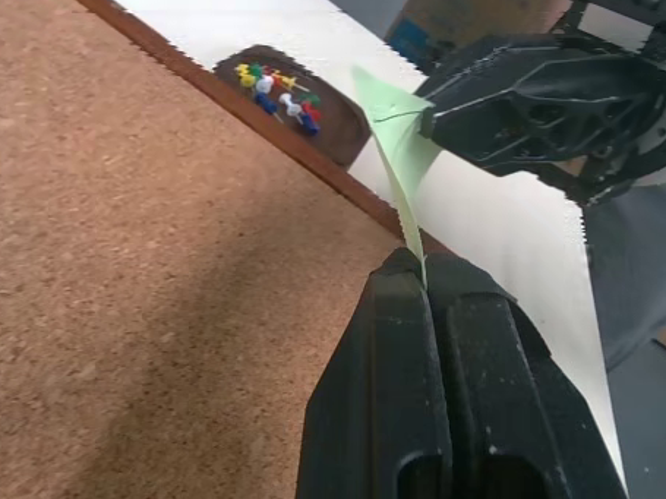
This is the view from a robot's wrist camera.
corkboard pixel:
(85,207)
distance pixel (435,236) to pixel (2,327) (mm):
209
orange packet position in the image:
no orange packet in view
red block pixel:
not in the image
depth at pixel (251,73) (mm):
312
